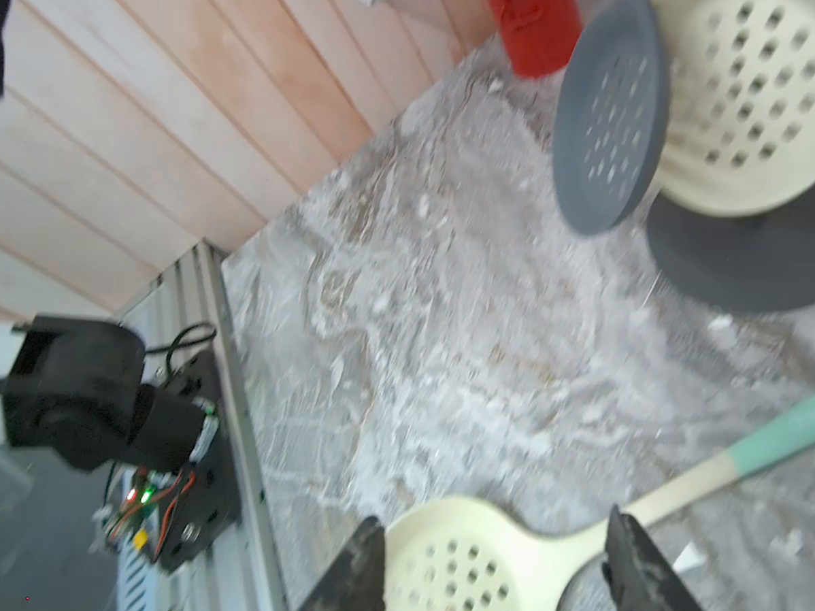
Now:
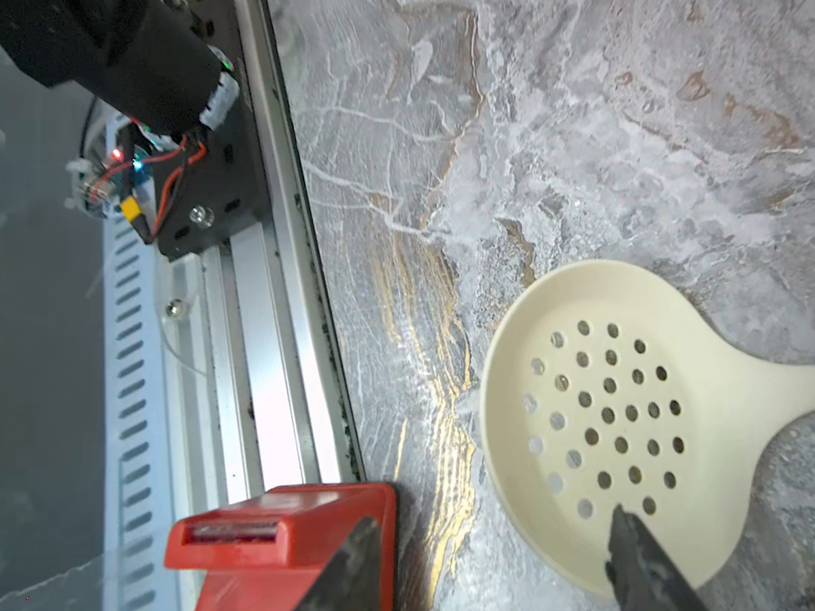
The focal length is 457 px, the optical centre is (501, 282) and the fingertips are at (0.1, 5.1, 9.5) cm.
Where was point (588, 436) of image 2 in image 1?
out of view
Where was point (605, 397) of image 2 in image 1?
[448, 598]
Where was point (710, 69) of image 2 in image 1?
[503, 340]
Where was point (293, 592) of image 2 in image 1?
out of view
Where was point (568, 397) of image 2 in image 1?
[419, 607]
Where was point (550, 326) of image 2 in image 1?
[406, 556]
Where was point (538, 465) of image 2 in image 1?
out of view
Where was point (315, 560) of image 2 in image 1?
out of view
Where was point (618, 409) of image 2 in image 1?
[457, 605]
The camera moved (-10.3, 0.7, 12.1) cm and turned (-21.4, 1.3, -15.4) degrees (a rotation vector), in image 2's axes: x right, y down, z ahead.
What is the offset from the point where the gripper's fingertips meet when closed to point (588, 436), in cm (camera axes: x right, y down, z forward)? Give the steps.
Match in image 1: out of view, so can't triangulate
Estimated depth ≈ 17.5 cm
Right of the camera ≈ 3.4 cm
Down from the camera ≈ 5.5 cm
Offset = (right, down, depth) − fingertips = (3.4, 5.5, 17.5) − (0.1, 5.1, 9.5) = (3.3, 0.4, 8.0) cm
Is that point where the fingertips would close? no
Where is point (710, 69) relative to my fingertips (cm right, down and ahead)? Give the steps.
Match in image 1: (503, 340)
Lens distortion: small
With the camera's turn undone = (503, 340) rotated by (21.4, -1.3, 15.4) degrees = (500, 166)
Parallax in x = 500 − 710 = -210 px
Pixels from centre = 500 − 501 = -1 px
Depth = (focal length × move right − pixels from centre × move ahead) ÷ parallax = (457 × (-10.3) − (-1) × 12.1) ÷ (-210) = (-4707.1 − (-12.1)) ÷ (-210) = -4695 ÷ (-210) = 22.4 cm
Right of the camera ≈ 10.3 cm
Down from the camera ≈ -9.8 cm
Offset = (right, down, depth) − fingertips = (10.3, -9.8, 22.4) − (0.1, 5.1, 9.5) = (10.2, -14.9, 12.9) cm
Is that point where the fingertips would close? no
